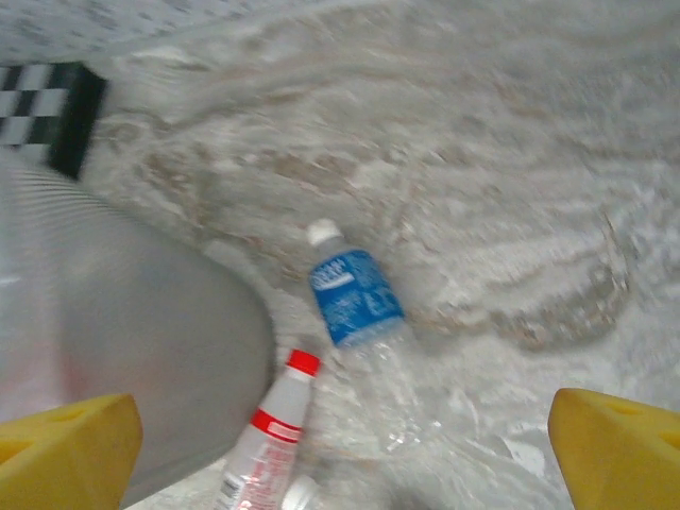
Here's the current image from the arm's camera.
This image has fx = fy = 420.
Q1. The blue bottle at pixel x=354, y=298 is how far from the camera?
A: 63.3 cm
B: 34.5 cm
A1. B: 34.5 cm

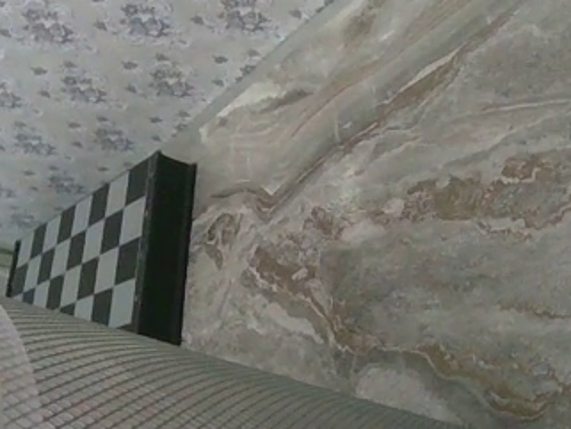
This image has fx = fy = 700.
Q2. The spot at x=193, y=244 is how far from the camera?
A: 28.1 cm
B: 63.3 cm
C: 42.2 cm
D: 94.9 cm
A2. B: 63.3 cm

